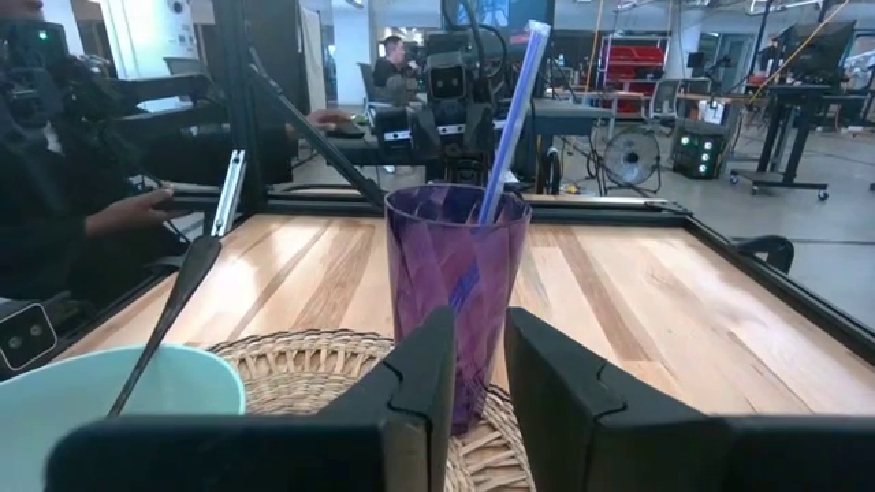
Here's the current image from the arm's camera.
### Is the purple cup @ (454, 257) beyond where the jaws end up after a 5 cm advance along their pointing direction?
Yes.

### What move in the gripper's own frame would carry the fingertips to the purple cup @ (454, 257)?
Left: 0.2 cm, down: 3.4 cm and forward: 12.7 cm.

